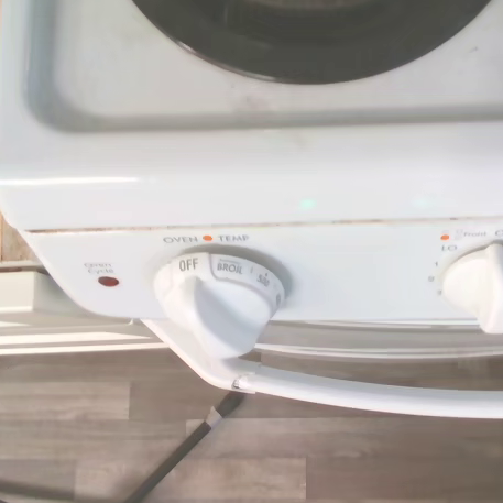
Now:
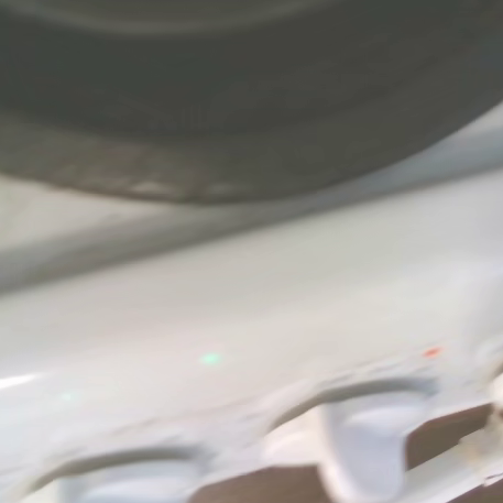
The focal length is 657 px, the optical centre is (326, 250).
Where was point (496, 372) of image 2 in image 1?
out of view
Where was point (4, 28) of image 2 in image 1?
out of view
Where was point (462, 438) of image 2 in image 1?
out of view
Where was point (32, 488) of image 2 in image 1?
out of view
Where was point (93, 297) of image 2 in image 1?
out of view
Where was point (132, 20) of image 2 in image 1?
out of view
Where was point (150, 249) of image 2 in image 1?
out of view
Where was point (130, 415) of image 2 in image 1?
out of view
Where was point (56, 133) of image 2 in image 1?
out of view
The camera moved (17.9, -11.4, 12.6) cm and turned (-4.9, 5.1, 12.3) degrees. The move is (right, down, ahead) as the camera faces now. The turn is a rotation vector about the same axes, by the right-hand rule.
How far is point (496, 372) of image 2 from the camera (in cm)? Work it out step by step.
In image 1: out of view, so can't triangulate
Depth by eye ≈ 20.3 cm
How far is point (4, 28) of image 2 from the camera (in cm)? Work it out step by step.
In image 1: out of view, so can't triangulate
Depth by eye ≈ 14.2 cm
